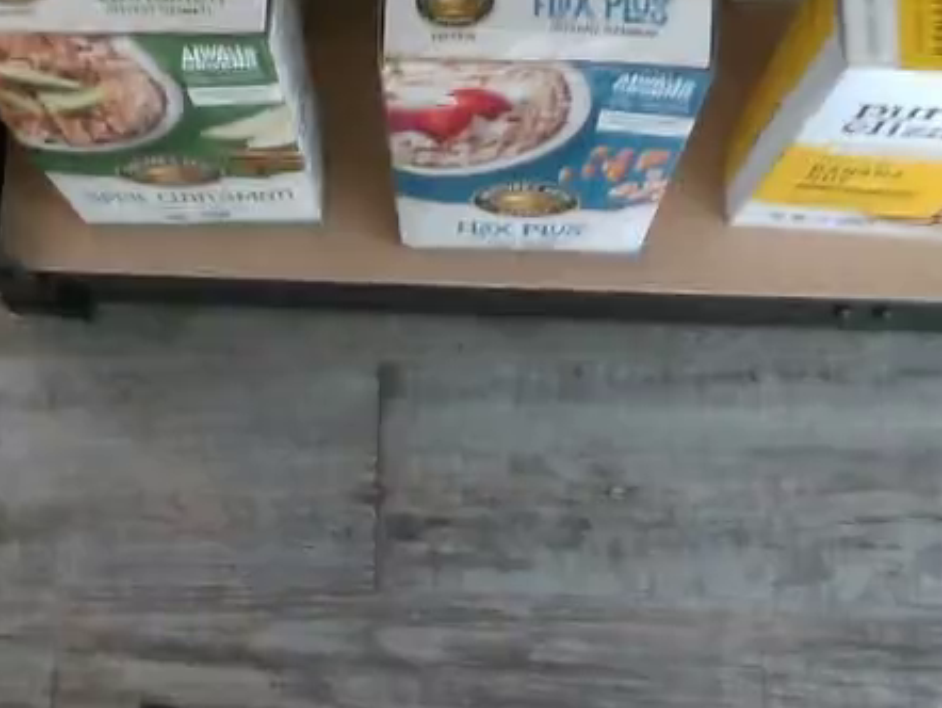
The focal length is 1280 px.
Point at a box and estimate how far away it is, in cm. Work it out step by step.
Pixel: (553, 43)
Edges: (384, 78), (705, 88)
Apparent span = √((705 − 384)² + (88 − 78)²) = 321 px
True span ≈ 12.1 cm
Distance = focal length × true span / apparent span = 1280 × 12.1 / 321 = 48.2 cm
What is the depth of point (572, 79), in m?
0.490
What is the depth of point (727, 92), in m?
0.683
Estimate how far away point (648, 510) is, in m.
0.723
